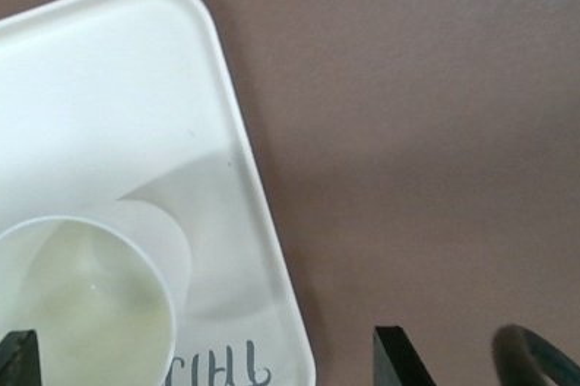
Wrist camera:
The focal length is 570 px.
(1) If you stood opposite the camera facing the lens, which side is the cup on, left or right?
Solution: Right
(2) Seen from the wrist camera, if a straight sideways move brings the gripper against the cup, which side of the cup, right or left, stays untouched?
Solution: Left
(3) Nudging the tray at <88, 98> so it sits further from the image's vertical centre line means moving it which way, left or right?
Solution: Left
